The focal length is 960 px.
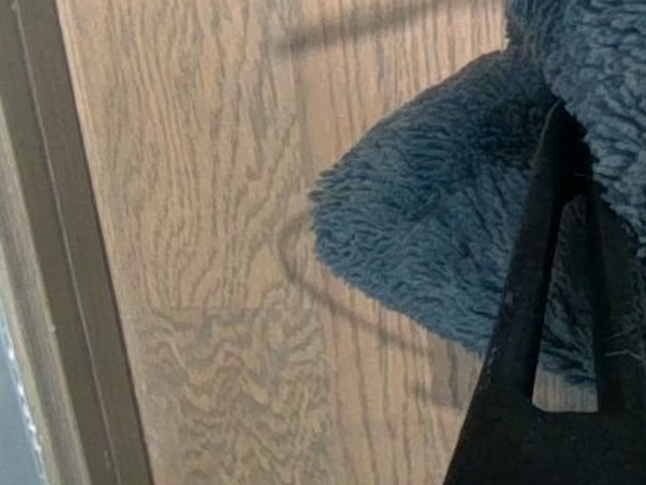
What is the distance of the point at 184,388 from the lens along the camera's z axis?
2.016 ft

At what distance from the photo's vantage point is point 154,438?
63.9cm

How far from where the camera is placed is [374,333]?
1.861 feet

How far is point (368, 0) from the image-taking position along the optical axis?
0.474 meters

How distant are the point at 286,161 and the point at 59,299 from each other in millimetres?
132

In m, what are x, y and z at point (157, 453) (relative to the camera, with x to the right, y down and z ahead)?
(-0.096, 0.128, 0.644)

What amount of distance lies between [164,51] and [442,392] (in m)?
0.247

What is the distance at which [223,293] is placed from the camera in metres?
0.575

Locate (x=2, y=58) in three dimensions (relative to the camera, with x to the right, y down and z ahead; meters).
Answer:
(-0.141, -0.084, 0.475)

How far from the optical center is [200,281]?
575 millimetres

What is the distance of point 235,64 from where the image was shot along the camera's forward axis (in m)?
0.506

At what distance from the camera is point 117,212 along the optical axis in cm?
56.4

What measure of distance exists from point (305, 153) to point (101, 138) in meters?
0.107

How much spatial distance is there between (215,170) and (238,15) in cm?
8.8

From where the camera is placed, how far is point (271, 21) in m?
0.491

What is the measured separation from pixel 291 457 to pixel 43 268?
19.5 centimetres

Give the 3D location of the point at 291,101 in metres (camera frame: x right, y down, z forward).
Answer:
(-0.014, -0.072, 0.509)

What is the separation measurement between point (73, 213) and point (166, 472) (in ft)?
0.635
